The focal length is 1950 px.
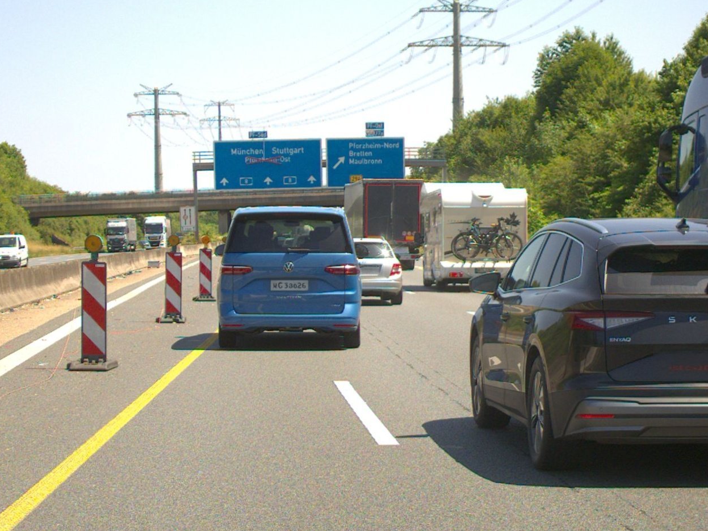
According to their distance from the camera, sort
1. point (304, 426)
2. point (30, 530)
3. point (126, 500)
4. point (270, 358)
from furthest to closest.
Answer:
point (270, 358)
point (304, 426)
point (126, 500)
point (30, 530)

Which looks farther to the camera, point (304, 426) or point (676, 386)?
point (304, 426)

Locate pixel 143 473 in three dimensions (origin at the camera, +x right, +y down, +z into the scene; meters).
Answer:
(-1.33, 1.31, 12.28)

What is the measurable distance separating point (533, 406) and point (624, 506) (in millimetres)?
2157

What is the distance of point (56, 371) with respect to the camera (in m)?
21.2

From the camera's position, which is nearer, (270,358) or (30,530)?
(30,530)

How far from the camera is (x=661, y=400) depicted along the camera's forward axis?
11151mm

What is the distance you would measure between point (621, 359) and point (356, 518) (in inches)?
74.7

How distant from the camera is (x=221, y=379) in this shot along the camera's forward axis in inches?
807

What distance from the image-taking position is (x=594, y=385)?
11.3 metres

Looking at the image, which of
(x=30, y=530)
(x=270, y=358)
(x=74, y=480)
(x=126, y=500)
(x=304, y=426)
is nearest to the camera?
(x=30, y=530)

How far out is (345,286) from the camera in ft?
81.2

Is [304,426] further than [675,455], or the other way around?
[304,426]

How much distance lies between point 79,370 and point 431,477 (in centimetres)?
970

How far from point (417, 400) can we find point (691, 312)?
267 inches

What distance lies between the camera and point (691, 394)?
11.1m

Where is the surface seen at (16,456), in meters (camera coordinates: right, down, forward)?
(-2.29, 1.29, 13.21)

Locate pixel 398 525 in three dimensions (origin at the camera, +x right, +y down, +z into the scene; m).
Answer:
(0.23, 1.35, 10.15)

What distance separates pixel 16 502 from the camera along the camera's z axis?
1095 cm

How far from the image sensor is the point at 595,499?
1132 centimetres

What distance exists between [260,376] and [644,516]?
34.0ft

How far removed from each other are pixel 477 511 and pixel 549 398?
1915 mm

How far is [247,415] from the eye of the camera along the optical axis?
16.2m
